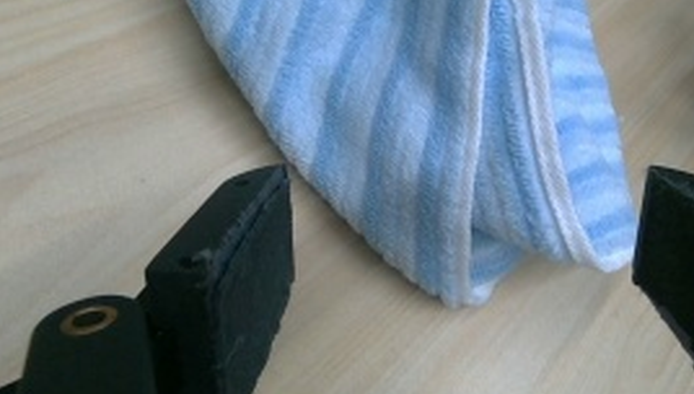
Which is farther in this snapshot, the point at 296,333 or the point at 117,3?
the point at 117,3

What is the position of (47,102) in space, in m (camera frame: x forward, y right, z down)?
(0.180, -0.090, -0.029)

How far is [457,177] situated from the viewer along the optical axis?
163 mm

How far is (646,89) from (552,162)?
0.17m

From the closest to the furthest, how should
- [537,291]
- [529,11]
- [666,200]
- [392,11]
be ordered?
[666,200] < [529,11] < [392,11] < [537,291]

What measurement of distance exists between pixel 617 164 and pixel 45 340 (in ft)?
0.60

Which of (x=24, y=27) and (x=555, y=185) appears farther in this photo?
(x=24, y=27)

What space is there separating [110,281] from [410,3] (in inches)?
4.77

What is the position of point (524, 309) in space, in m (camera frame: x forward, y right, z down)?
(0.202, 0.065, 0.041)

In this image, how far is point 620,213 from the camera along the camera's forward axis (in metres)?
0.18

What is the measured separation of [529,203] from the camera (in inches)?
6.26

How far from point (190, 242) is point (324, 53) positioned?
11.9 centimetres

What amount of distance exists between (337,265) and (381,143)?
0.04 metres

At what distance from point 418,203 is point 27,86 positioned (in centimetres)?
12.4

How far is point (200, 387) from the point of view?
0.07 meters

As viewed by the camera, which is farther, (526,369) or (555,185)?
(526,369)

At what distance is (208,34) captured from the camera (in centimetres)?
18.8

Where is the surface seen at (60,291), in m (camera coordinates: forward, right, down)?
(0.160, -0.075, 0.025)

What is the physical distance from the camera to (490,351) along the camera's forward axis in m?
0.19

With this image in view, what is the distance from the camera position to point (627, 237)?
174 mm

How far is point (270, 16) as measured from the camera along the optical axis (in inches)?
7.21

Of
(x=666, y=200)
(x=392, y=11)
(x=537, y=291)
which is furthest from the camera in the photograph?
(x=537, y=291)

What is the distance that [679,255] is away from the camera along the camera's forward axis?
0.274ft
